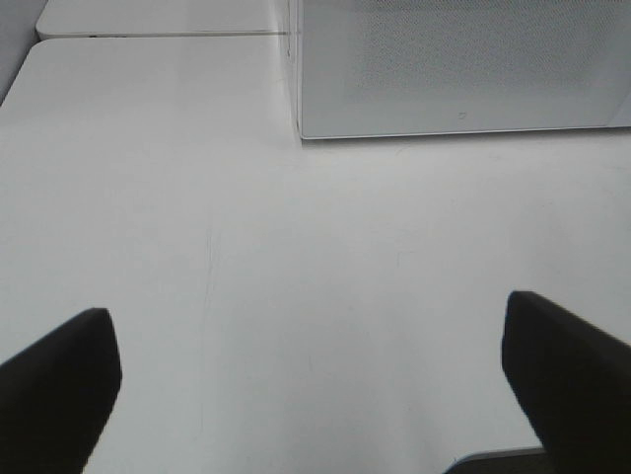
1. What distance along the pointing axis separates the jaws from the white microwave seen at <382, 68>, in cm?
39.2
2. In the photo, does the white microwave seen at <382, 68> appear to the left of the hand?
Nope
